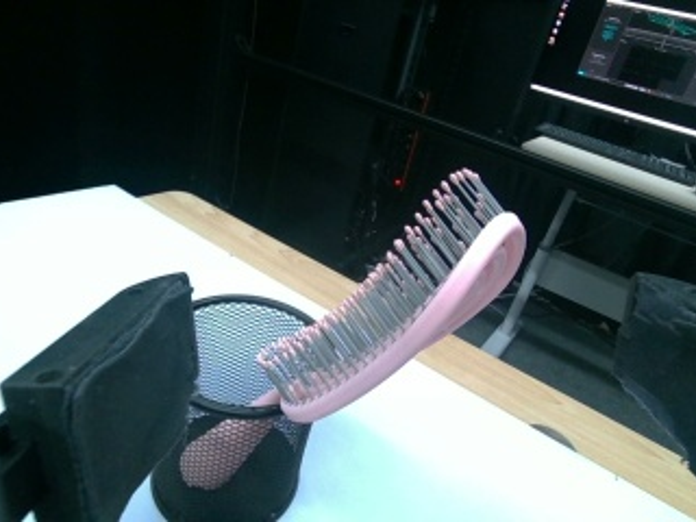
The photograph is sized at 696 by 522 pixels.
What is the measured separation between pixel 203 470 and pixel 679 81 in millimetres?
1528

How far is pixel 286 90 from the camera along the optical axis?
1543 millimetres

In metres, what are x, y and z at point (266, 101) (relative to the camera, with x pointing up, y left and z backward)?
(0.503, 0.254, -1.493)

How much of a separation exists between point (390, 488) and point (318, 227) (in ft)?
4.789

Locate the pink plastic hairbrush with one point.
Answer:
(401, 312)

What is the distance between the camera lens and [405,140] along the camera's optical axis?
76.54 inches

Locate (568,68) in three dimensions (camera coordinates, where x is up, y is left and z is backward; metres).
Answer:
(0.572, -0.656, -1.371)

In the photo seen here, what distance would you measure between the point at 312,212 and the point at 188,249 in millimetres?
1227

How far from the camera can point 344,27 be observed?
145.2cm

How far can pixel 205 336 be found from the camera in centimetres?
26.2

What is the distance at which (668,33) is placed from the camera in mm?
1222

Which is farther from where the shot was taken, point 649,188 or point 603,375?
point 603,375

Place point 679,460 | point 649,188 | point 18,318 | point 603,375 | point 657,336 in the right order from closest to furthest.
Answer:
1. point 657,336
2. point 18,318
3. point 679,460
4. point 649,188
5. point 603,375

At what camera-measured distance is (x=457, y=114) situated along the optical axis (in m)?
1.823

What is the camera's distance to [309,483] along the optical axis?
0.946 feet

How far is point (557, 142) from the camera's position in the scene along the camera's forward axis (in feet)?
4.227

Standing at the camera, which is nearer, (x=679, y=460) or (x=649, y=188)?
(x=679, y=460)

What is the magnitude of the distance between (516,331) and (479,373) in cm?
143.3
